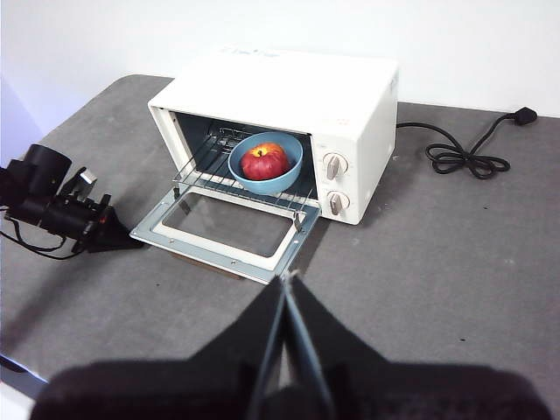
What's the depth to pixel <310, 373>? Roughly 0.084 m from the viewpoint.
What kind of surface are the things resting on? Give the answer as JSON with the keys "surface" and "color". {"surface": "flat tabletop", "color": "dark gray"}
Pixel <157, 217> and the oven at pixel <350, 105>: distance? Just about 0.381 m.
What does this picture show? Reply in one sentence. A white toaster oven with its door open holds a blue bowl with a red and yellow apple in it, with black gripper parts visible at the edges of the view.
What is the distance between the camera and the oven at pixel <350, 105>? About 0.556 m.
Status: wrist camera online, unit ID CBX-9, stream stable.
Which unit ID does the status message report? The reported unit ID is CBX-9.
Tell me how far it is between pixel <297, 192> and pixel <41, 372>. That's roughly 0.460 m.
